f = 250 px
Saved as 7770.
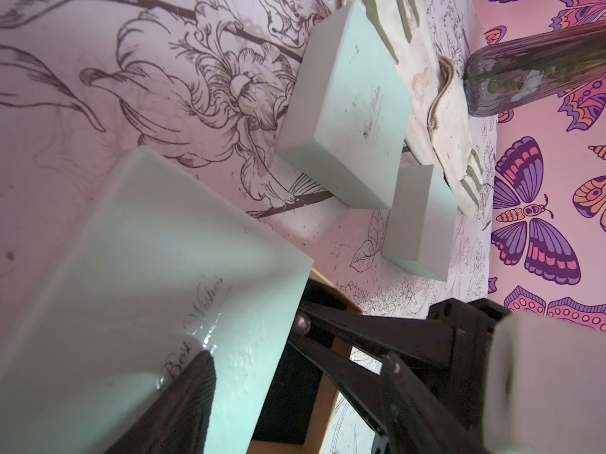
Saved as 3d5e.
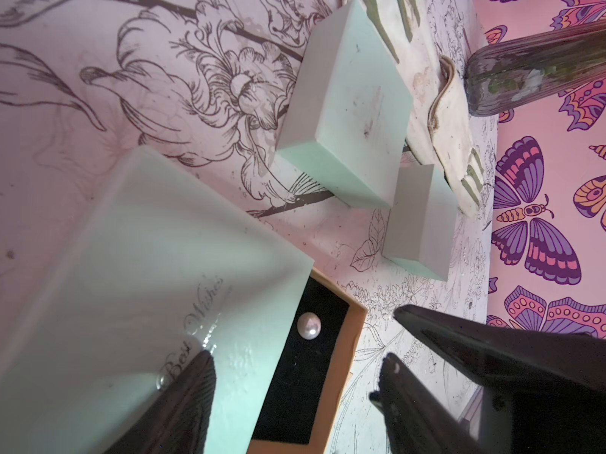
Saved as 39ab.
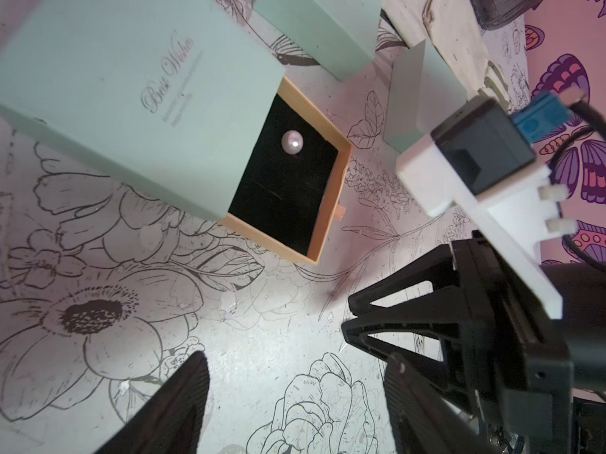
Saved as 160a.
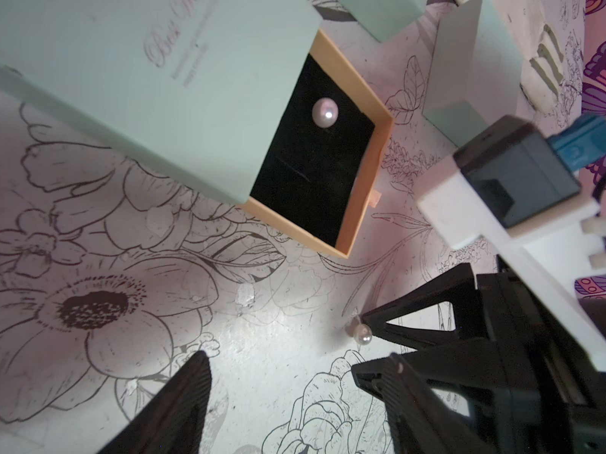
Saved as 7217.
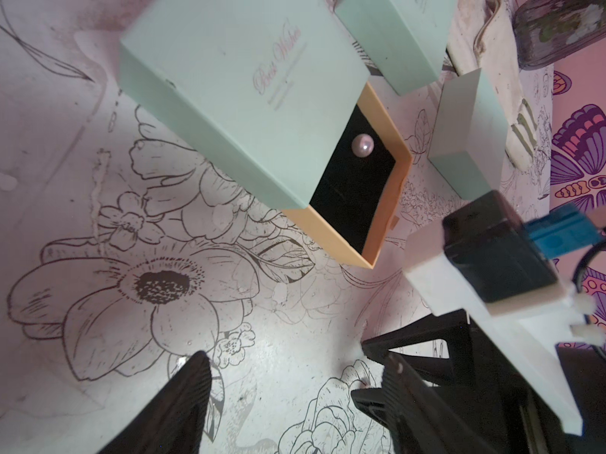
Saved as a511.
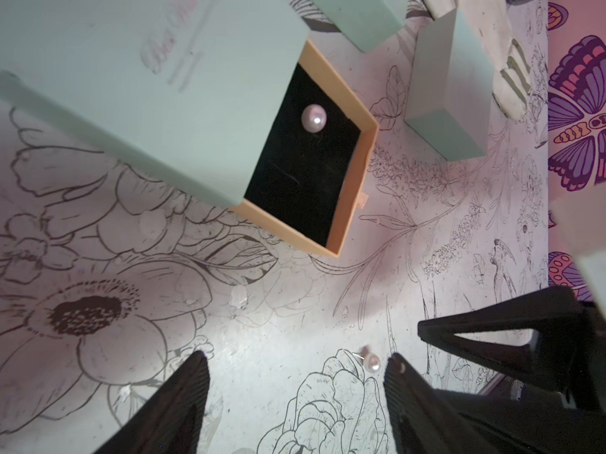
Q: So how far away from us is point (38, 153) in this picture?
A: That's 0.096 m.
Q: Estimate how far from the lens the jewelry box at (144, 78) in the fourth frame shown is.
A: 0.083 m or so.
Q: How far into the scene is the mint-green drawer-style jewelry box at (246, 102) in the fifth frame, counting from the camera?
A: 0.107 m or so.
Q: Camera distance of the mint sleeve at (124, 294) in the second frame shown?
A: That's 0.077 m.
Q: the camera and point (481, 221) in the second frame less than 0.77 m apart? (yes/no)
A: yes
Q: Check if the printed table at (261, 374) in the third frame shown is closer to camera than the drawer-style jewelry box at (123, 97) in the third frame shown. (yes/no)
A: no
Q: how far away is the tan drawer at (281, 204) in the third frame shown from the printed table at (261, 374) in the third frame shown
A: Straight line: 0.108 m.
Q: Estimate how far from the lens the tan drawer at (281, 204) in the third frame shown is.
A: The camera is 0.163 m from the tan drawer at (281, 204) in the third frame shown.
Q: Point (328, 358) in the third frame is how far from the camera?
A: The camera is 0.208 m from point (328, 358) in the third frame.
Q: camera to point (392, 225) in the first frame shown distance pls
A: It's roughly 0.257 m from the lens.
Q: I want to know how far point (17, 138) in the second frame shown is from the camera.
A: It's roughly 0.082 m from the lens.
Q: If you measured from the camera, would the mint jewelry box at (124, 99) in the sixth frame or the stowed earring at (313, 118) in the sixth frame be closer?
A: It's the mint jewelry box.
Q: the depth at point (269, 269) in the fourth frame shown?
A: It's roughly 0.152 m from the lens.
